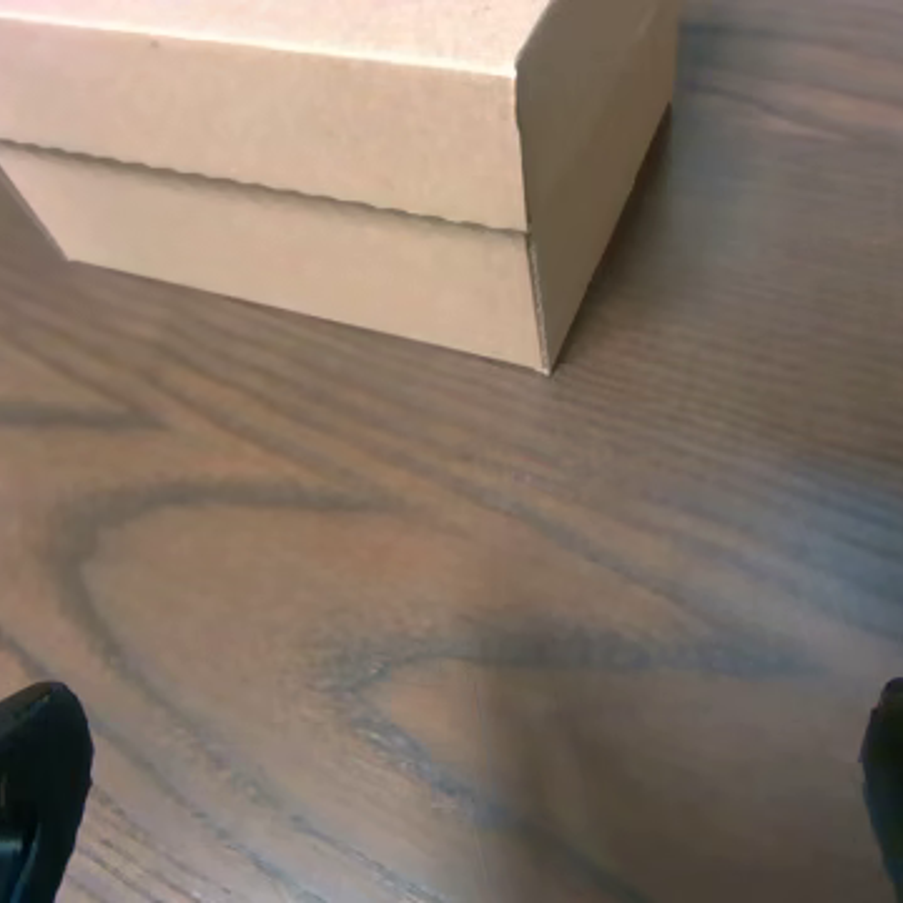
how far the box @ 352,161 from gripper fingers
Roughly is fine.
approximately 5in
